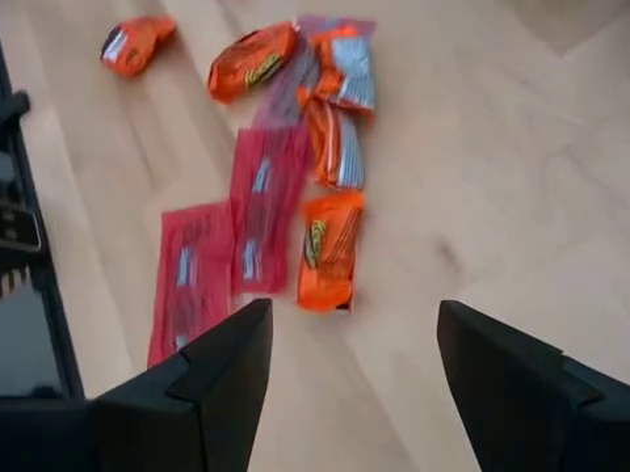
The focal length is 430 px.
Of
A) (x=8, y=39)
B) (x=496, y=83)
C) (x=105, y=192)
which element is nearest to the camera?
(x=496, y=83)

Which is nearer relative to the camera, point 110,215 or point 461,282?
point 461,282

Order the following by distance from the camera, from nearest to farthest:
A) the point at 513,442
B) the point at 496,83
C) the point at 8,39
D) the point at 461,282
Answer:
the point at 513,442, the point at 461,282, the point at 496,83, the point at 8,39

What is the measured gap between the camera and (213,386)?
2.44 inches

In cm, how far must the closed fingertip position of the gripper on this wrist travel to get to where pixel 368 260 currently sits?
14.0

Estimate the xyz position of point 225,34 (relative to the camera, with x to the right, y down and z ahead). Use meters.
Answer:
(-0.072, -0.161, 0.342)

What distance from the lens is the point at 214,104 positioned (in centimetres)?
32.5

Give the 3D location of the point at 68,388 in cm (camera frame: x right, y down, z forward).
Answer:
(-17.9, 11.1, 30.7)

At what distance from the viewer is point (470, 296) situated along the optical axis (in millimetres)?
222

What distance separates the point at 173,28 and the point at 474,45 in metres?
0.25

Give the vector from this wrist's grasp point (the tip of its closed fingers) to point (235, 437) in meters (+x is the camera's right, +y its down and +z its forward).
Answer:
(-0.025, 0.016, -0.035)

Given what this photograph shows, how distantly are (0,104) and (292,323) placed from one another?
393 millimetres

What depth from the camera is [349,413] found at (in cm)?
22.9

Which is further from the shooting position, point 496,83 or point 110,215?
point 110,215

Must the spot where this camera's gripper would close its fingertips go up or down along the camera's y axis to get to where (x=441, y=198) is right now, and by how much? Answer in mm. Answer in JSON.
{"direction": "up", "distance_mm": 40}

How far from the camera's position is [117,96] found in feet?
1.22

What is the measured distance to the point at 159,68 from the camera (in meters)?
0.36

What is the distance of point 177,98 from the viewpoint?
0.34m

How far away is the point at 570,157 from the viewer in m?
0.22

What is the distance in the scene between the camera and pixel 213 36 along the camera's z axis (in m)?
0.35

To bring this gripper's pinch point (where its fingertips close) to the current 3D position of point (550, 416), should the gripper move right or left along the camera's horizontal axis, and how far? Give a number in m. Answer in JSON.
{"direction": "right", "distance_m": 0.024}

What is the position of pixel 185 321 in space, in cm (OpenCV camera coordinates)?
(-8.4, 5.6, 27.5)

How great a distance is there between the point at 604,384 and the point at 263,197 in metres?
0.23

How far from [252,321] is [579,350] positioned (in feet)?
0.59

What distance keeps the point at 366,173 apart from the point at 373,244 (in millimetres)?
46

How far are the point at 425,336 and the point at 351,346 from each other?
0.137ft

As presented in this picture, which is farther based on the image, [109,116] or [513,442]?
[109,116]
